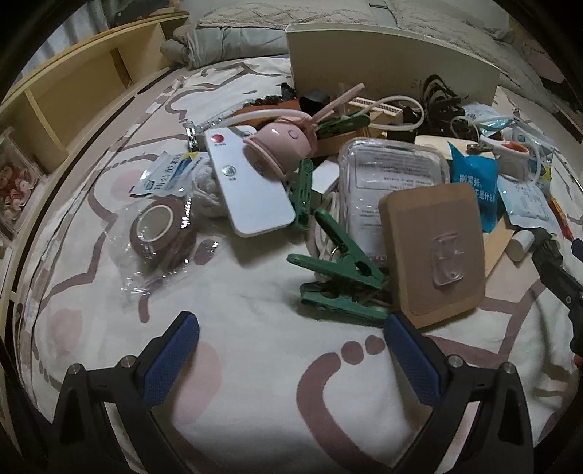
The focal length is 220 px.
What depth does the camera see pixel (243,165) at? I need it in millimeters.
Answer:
As far as I can tell, pixel (243,165) is 134 mm from the camera.
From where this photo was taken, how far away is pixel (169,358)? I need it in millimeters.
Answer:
Pixel (169,358) has a depth from the camera of 76 mm.
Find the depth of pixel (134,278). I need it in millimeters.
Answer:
Measured from the camera, pixel (134,278) is 130 mm away.
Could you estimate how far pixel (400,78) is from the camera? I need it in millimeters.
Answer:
As far as I can tell, pixel (400,78) is 187 mm from the camera.
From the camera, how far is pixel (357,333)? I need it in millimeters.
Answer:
The image puts pixel (357,333) at a depth of 108 mm.
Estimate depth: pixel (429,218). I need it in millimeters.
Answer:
Relative to the camera, pixel (429,218) sits at a depth of 95 mm.
